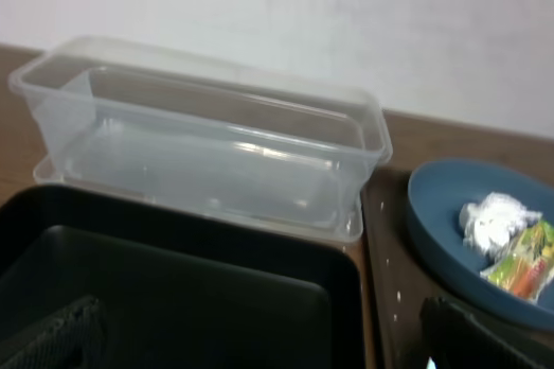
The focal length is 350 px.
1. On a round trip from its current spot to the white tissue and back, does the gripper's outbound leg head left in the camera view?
no
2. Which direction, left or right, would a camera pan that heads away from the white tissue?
left
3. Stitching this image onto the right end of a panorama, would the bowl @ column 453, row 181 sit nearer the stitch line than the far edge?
no
